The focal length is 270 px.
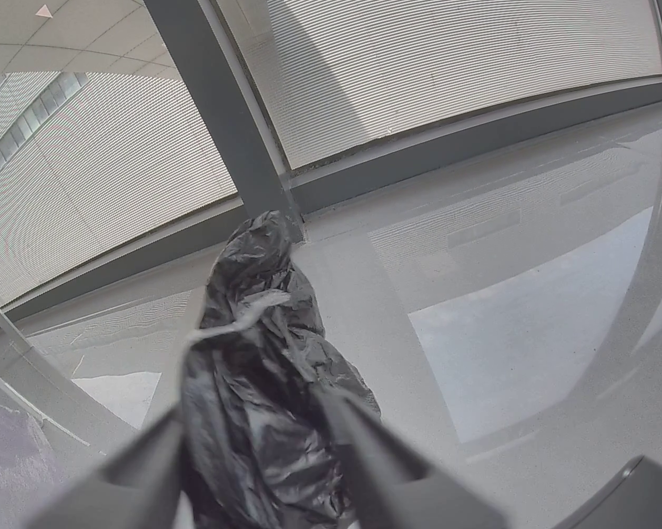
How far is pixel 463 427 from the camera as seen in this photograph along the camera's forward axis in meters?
0.16

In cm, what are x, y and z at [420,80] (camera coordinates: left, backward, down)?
(-18.2, -44.9, -33.2)

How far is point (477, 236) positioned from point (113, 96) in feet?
2.12

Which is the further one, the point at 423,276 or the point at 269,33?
the point at 269,33

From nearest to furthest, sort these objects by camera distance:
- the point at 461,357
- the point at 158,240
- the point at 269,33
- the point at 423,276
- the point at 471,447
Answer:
the point at 471,447
the point at 461,357
the point at 423,276
the point at 269,33
the point at 158,240

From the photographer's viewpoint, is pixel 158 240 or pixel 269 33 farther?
pixel 158 240

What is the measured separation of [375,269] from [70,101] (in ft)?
2.17

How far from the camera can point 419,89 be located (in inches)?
18.02

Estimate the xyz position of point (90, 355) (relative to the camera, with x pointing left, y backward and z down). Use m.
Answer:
(0.380, -0.321, 0.158)

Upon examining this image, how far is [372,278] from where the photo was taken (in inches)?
11.93

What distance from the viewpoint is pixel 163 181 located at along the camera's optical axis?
47.5 centimetres

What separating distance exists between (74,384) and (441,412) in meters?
0.46

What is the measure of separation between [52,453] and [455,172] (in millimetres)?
704

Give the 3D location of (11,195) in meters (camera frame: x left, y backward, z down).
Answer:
(0.825, -0.387, -0.184)

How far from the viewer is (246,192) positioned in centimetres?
36.3

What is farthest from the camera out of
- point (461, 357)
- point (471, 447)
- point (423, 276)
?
point (423, 276)

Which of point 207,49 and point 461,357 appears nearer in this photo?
point 461,357

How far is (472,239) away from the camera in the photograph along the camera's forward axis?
30.2 cm

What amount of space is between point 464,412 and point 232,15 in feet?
1.94

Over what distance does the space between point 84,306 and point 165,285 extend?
10.95 inches

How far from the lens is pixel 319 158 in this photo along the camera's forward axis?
1.656 feet

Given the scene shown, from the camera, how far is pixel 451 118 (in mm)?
486

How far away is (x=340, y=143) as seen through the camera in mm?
494
